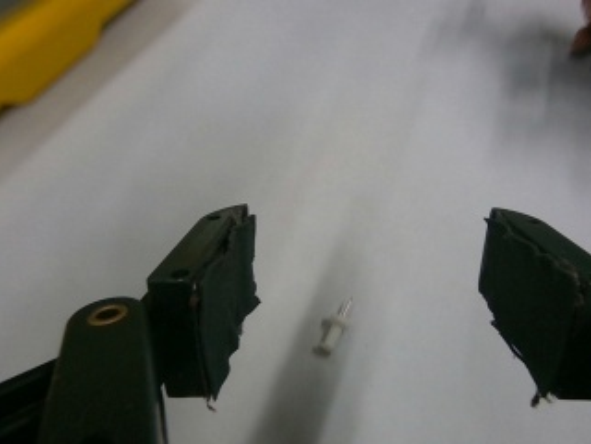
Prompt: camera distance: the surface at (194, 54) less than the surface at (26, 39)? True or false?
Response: False

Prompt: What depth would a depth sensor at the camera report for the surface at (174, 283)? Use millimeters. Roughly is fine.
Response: 72

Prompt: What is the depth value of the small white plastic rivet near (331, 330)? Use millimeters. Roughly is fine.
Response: 157

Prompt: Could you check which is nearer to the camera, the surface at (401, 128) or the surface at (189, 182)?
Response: surface at (189, 182)

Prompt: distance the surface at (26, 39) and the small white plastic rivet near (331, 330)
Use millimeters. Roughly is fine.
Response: 173

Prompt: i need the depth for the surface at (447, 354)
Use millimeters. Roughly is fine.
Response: 160

